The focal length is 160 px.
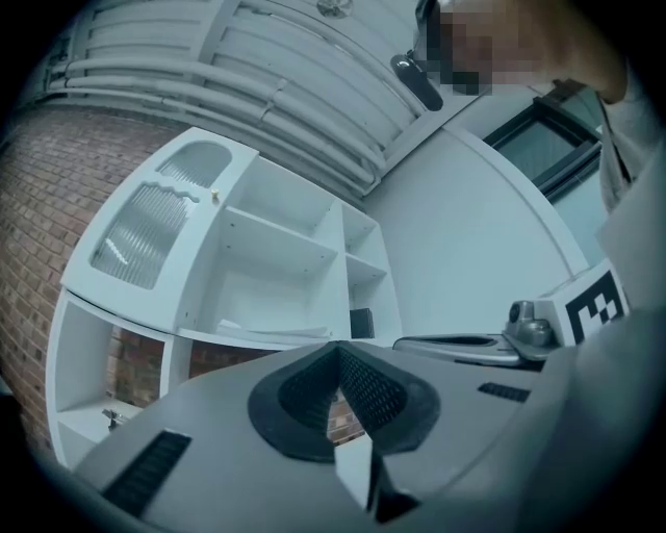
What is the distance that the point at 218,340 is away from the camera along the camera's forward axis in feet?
0.766

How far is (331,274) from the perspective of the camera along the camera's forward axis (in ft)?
1.818

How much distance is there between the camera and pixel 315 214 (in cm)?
77.8

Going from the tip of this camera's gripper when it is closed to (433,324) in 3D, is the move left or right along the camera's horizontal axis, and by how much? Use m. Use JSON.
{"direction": "right", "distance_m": 0.532}

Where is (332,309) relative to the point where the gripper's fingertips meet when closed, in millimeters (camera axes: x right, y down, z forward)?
(-17, 90, 384)

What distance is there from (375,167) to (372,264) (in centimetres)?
102.5

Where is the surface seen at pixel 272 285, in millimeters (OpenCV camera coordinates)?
(-247, 81, 589)

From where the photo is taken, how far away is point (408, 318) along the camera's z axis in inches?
34.98

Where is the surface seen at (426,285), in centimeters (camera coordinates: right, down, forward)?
(54.0, 12.3, 85.9)

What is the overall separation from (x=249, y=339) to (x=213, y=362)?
0.318 meters

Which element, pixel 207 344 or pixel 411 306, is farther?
pixel 411 306

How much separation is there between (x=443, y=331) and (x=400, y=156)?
56.23 inches

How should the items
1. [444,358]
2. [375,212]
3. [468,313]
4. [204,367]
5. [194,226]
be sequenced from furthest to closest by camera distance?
[375,212]
[468,313]
[204,367]
[194,226]
[444,358]

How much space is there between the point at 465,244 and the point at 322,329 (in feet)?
2.858

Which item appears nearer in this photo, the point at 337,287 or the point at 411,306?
the point at 337,287

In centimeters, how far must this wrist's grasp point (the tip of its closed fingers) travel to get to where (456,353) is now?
8.0

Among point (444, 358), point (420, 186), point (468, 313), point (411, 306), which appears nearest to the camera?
point (444, 358)

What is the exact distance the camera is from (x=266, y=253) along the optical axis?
1.745ft

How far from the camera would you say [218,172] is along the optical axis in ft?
1.200

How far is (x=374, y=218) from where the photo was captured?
1.395 metres

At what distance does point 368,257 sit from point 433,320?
1.657 feet

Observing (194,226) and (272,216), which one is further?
(272,216)

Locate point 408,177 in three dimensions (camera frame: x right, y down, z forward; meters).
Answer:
(0.627, -0.754, 1.179)

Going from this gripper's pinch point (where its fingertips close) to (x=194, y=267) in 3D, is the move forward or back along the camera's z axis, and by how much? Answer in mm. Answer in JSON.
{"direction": "forward", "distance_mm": 141}

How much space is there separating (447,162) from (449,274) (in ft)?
2.736

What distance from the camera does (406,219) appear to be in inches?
43.52

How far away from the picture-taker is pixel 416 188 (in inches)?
42.58
